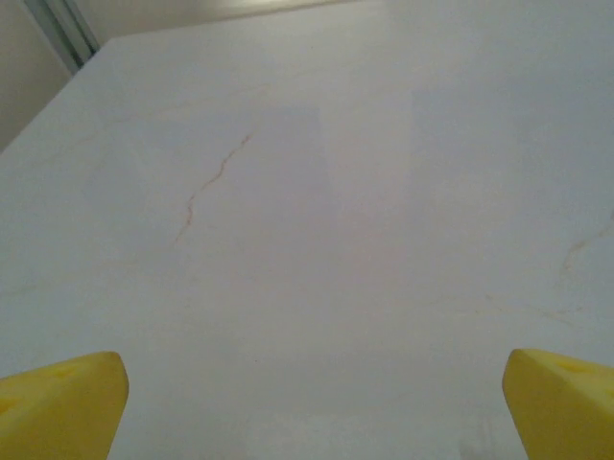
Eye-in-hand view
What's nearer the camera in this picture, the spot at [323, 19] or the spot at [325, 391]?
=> The spot at [325, 391]
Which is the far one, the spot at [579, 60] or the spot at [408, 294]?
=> The spot at [579, 60]
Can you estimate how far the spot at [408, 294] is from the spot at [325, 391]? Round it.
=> 0.05 m
